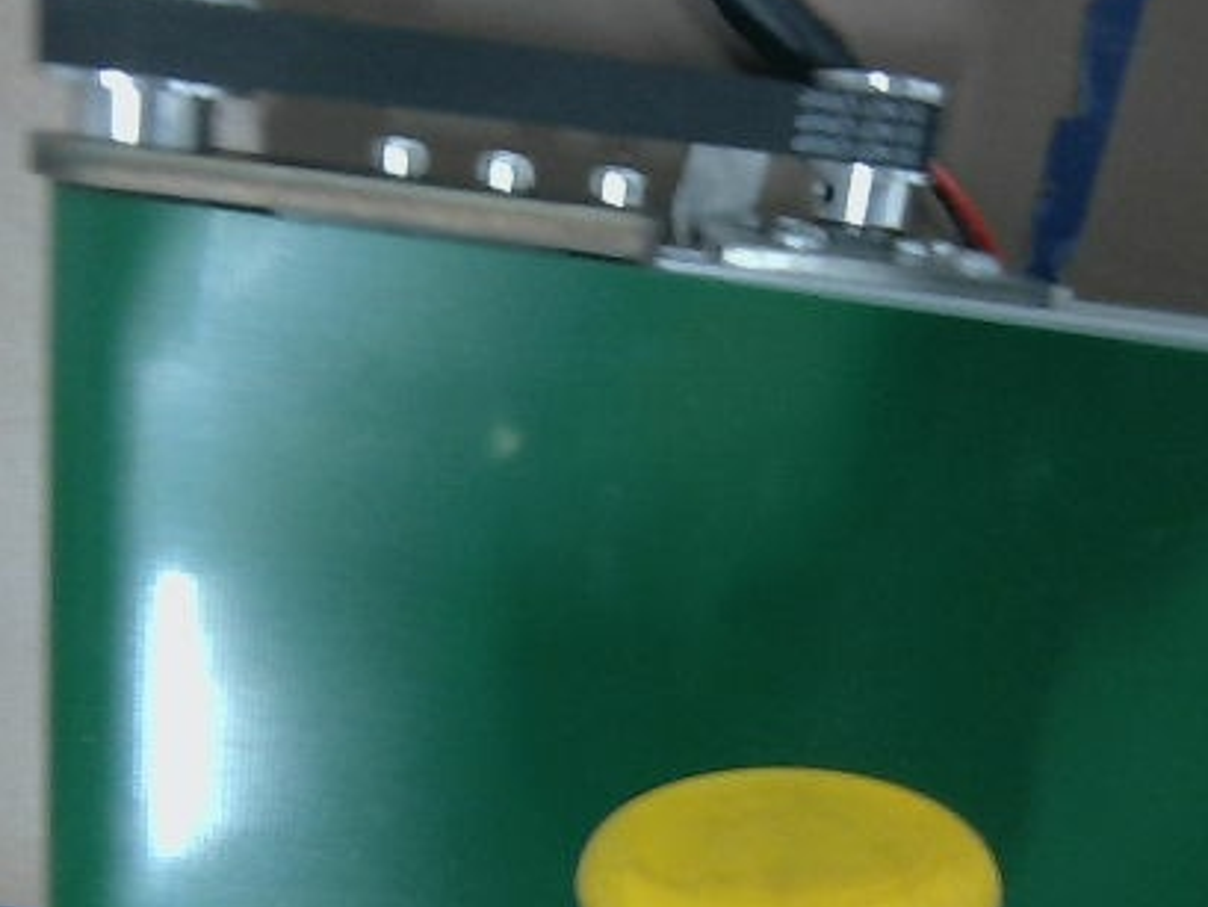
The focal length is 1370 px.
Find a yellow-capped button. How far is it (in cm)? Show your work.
Location: (748, 878)
Endpoints: (577, 881), (999, 881)
Apparent size = 999 - 577 = 422 px
True size ≈ 4.6 cm
Distance = focal length × true size / apparent size = 1370 × 4.6 / 422 = 14.9 cm
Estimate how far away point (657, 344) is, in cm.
17.8
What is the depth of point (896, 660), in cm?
19.4
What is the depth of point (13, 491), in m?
0.256
